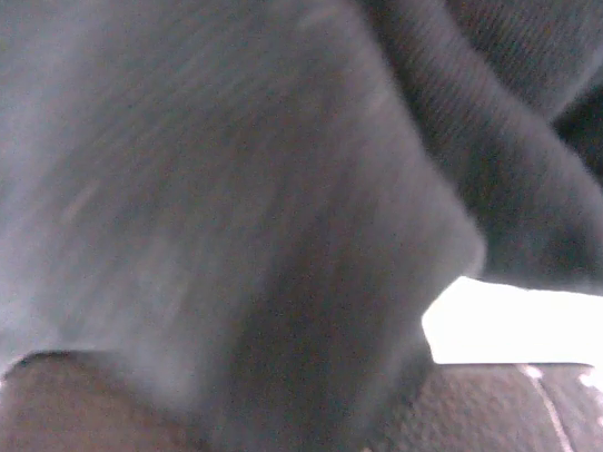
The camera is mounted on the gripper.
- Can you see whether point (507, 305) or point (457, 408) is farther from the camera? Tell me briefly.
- The more distant is point (507, 305).
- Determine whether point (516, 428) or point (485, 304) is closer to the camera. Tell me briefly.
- point (516, 428)
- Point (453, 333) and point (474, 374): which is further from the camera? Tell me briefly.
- Point (453, 333) is further away.
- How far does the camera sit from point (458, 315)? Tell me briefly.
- The camera is 168 mm from point (458, 315).
